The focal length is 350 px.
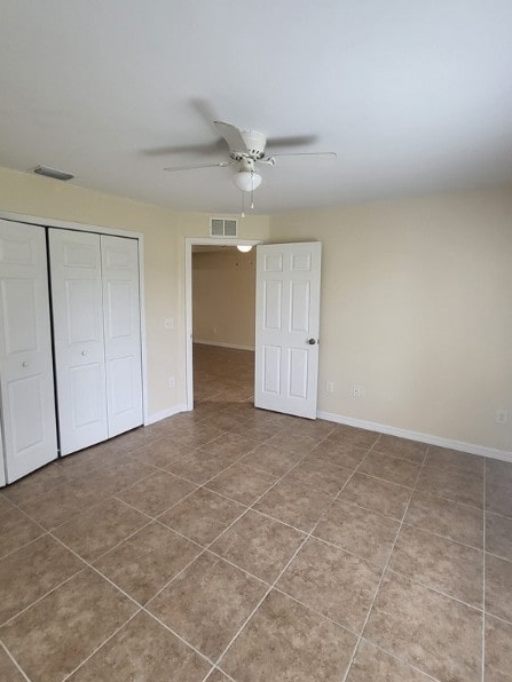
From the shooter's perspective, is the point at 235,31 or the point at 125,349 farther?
the point at 125,349

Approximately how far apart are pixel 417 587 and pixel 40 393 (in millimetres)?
3044

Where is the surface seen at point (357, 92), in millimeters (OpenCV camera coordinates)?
(471, -1158, 1547)

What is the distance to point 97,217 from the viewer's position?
3228 mm

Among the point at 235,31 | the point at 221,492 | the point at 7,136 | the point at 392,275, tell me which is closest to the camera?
the point at 235,31

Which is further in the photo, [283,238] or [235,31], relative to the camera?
[283,238]

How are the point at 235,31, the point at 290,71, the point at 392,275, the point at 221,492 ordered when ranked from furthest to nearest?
the point at 392,275
the point at 221,492
the point at 290,71
the point at 235,31

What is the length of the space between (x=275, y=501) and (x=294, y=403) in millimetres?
1723

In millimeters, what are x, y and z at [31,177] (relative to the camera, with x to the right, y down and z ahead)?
(-1820, -1331, 2734)

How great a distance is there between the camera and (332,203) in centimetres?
364

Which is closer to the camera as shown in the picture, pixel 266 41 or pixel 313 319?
pixel 266 41

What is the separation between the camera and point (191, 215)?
4.03m

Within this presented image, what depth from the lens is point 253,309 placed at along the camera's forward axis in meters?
7.93

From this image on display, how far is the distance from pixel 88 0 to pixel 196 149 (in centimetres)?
116

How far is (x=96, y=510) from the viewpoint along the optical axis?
2.51 meters

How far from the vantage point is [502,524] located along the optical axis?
2.43 m

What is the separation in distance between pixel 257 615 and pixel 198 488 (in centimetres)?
116

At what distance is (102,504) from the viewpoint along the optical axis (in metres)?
2.59

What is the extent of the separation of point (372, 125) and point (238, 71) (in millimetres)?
856

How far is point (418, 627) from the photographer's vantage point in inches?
67.4

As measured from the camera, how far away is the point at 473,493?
2.76 meters

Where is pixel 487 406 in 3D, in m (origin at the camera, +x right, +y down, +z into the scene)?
(2.17, 0.61, 3.28)

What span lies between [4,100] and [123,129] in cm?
56
